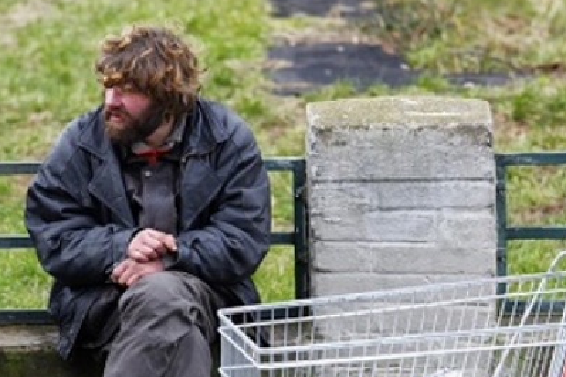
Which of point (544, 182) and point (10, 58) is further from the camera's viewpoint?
point (10, 58)

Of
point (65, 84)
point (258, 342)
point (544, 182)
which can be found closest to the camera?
point (258, 342)

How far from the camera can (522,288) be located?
1399 centimetres

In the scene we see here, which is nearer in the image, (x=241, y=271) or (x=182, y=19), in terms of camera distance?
(x=241, y=271)

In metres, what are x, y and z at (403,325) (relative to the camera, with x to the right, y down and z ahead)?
(0.36, 0.41, 12.33)

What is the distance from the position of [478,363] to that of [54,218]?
4.51 ft

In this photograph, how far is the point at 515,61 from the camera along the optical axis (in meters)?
20.9

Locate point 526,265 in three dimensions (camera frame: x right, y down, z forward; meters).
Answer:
(0.88, 0.28, 15.04)

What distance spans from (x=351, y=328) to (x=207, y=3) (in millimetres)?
10915

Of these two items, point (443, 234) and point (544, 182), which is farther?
point (544, 182)

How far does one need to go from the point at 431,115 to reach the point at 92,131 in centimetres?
103

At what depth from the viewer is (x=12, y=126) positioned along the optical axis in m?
19.2

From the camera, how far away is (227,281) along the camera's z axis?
11.7 m

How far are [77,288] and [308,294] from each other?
987 millimetres

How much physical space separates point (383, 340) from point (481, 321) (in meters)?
2.87

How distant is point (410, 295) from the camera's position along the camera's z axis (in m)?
12.1

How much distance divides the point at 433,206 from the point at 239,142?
679 millimetres

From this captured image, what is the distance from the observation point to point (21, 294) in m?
14.9

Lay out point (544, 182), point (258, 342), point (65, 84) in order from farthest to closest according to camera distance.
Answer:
point (65, 84)
point (544, 182)
point (258, 342)

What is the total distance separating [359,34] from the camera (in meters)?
22.3

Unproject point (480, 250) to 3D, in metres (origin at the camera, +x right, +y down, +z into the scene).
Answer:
(0.58, 0.18, 12.22)

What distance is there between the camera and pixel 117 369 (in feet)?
36.8

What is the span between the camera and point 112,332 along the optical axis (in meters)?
11.6
